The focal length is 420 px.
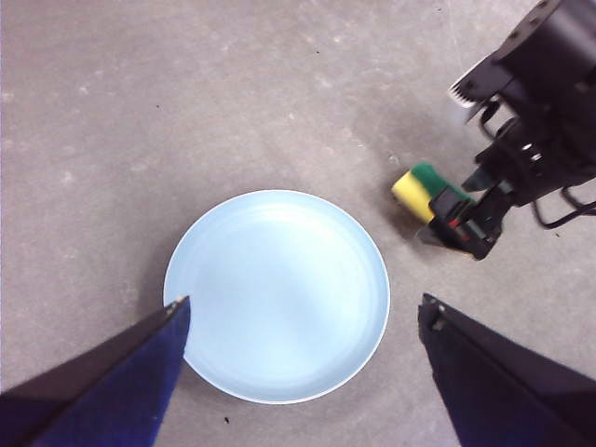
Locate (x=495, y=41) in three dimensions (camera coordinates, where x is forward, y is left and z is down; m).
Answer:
(0.622, -0.279, -0.268)

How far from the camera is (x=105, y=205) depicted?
0.42 metres

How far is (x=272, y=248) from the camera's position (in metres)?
0.41

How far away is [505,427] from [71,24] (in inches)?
25.69

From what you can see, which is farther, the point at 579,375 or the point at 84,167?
the point at 84,167

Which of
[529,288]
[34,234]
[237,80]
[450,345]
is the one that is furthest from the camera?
[237,80]

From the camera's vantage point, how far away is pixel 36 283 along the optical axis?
37.7 centimetres

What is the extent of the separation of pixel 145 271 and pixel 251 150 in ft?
0.58

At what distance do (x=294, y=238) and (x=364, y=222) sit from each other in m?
0.08

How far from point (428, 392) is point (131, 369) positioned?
59mm

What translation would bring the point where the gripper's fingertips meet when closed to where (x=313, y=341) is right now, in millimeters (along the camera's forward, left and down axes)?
(238, -7, 76)

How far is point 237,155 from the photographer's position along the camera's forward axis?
471 mm

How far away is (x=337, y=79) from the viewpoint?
1.800ft

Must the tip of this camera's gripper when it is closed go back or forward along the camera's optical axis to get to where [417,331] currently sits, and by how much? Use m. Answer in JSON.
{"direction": "back", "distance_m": 0.030}

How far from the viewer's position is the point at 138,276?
0.39m

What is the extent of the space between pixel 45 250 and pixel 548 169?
43.2 cm

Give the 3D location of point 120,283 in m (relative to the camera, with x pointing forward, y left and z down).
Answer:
(0.384, 0.167, 0.054)

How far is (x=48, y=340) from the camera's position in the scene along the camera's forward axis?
35.4 cm

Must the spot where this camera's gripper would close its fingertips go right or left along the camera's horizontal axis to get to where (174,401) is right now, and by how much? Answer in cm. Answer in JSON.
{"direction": "left", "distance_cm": 2.6}

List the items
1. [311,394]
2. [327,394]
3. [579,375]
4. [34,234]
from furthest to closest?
1. [34,234]
2. [327,394]
3. [311,394]
4. [579,375]

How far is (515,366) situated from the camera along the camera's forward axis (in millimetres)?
73

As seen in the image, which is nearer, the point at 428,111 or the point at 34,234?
the point at 34,234

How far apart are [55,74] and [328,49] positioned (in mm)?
340

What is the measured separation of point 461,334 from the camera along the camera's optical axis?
0.286 feet

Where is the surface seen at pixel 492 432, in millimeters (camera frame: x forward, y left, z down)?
(65, -29, 32)

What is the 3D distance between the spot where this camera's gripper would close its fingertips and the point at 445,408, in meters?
0.06
